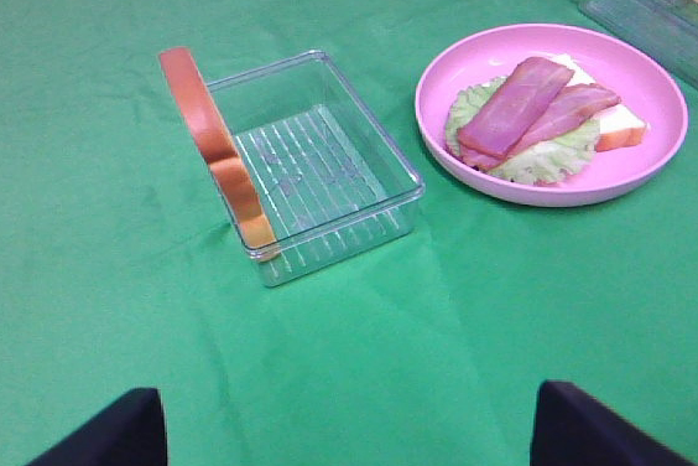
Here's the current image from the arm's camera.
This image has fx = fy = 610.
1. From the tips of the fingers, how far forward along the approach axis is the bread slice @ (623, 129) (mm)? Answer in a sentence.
The gripper's remaining advance to be level with the bread slice @ (623, 129) is 384mm.
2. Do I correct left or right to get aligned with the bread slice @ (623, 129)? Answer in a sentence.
To reach the bread slice @ (623, 129), the hand has to go right.
